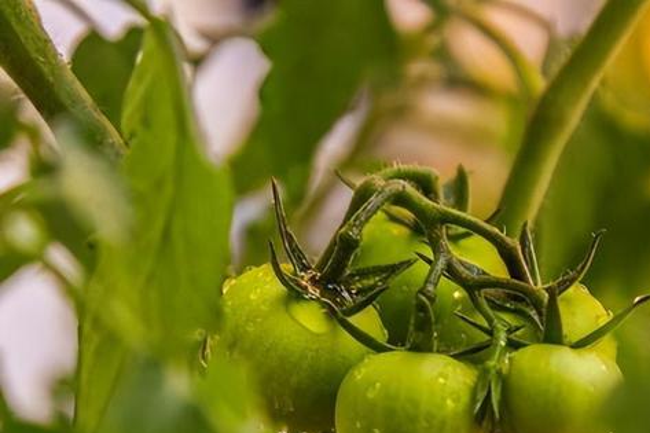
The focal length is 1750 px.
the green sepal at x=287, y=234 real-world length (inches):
0.9
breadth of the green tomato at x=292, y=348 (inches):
1.6
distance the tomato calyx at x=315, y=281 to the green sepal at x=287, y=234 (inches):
0.5
